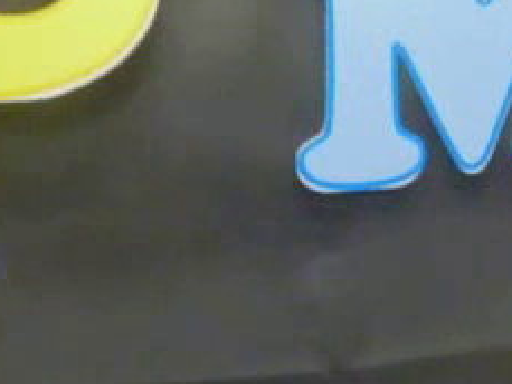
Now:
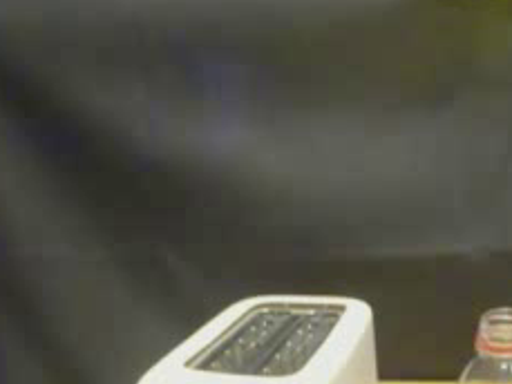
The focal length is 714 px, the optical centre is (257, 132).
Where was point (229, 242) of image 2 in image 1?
out of view
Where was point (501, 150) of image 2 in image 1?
out of view
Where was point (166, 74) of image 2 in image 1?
out of view
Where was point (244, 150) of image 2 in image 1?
out of view
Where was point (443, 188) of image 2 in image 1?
out of view
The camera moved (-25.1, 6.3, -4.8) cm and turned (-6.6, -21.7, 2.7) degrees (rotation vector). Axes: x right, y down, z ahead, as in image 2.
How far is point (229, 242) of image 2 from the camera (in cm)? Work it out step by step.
Same point in image 1: out of view, so can't triangulate
Depth by eye ≈ 81.0 cm
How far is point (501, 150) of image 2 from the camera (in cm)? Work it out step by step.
Same point in image 1: out of view, so can't triangulate
Depth by eye ≈ 71.7 cm
